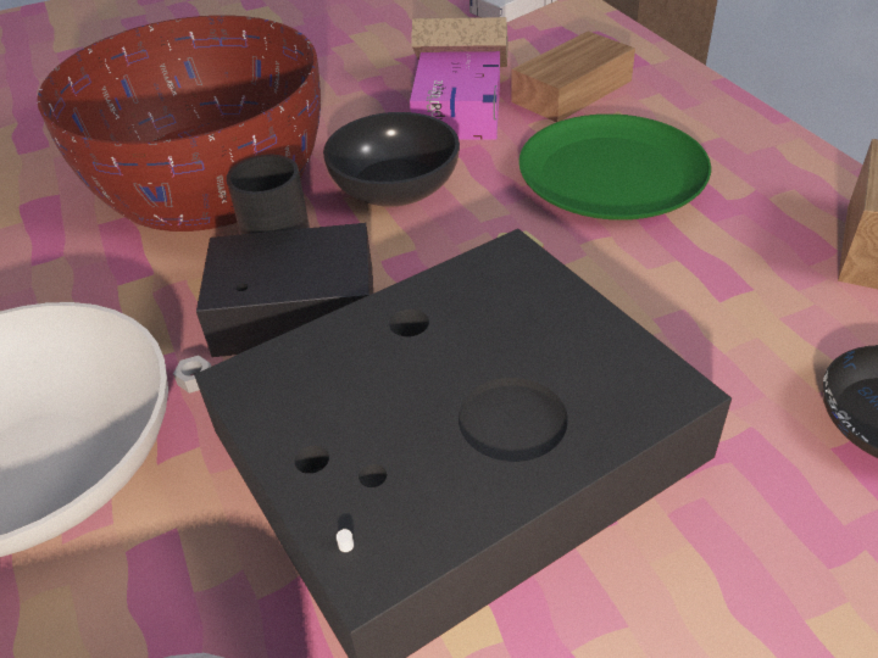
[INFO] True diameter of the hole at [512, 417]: 2.1 inches
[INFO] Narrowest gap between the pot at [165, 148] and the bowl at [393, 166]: 0.4 inches
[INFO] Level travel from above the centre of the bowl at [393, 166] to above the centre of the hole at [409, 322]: 8.3 inches
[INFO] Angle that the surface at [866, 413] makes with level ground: 0°
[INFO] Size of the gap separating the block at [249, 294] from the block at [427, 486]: 0.4 inches
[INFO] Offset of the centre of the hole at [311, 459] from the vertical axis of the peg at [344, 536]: 2.0 inches
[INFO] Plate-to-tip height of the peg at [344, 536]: 0.3 inches
